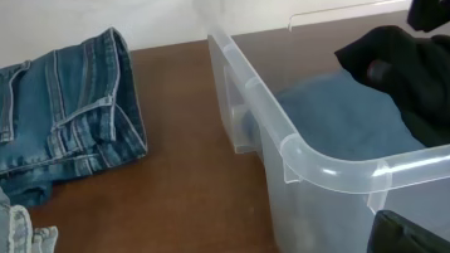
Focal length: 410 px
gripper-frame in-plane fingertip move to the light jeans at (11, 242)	left by 9.9 cm; down by 12.0 cm
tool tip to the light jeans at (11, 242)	19.1 cm
